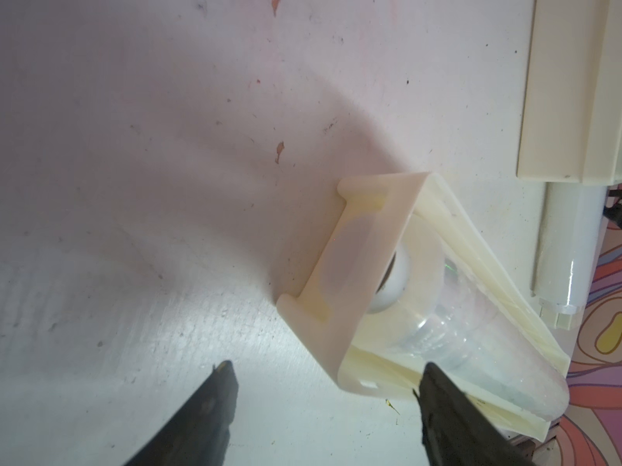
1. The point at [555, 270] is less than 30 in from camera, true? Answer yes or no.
yes
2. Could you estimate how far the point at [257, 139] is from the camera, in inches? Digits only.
5.1
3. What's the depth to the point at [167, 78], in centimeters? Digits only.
10.7
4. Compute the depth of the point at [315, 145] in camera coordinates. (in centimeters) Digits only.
14.4
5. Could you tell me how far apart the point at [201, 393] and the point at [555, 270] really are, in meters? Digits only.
0.423
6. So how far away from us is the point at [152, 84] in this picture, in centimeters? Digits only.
10.5
